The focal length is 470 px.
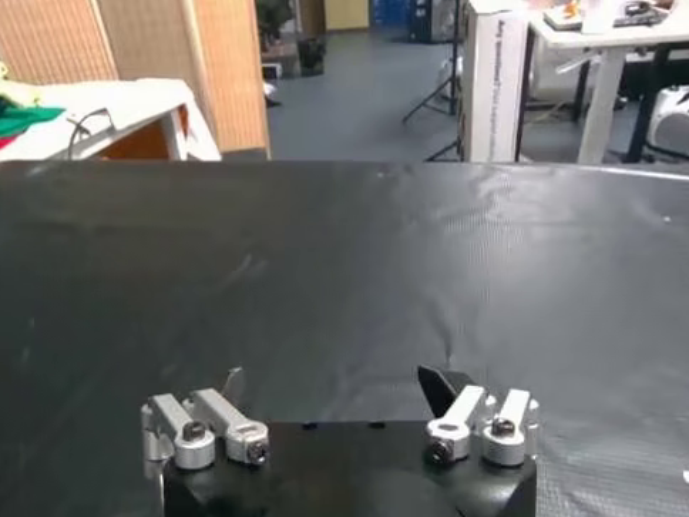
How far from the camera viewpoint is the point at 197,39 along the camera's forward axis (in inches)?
81.89

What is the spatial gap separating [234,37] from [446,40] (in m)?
4.17

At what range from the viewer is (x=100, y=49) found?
2204 millimetres

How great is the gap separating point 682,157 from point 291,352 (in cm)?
270.8

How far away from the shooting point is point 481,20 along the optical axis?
111.5cm

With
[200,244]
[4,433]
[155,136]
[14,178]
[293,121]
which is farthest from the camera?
[293,121]

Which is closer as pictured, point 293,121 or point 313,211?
point 313,211

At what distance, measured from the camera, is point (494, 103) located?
1204 millimetres

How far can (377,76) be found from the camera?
4.51 meters

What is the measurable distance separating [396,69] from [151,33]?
3071mm

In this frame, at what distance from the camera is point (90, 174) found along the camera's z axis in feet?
2.19

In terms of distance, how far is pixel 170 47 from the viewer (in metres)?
2.13

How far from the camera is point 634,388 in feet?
0.94

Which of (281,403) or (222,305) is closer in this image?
(281,403)

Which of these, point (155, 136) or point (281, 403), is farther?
point (155, 136)

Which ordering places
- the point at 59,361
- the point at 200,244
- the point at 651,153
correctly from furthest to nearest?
the point at 651,153 → the point at 200,244 → the point at 59,361

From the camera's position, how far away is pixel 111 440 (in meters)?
0.27

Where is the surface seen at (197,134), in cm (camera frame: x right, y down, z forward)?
(-42.2, -35.3, 131.1)

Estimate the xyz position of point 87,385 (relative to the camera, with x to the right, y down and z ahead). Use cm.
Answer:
(-18.1, 8.9, 31.4)

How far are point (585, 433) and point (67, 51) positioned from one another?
2.63m

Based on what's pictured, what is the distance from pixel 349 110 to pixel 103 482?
143.35 inches

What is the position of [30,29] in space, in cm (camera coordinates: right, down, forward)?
(-144.6, -105.6, 205.1)

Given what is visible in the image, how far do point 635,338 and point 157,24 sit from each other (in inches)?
92.00
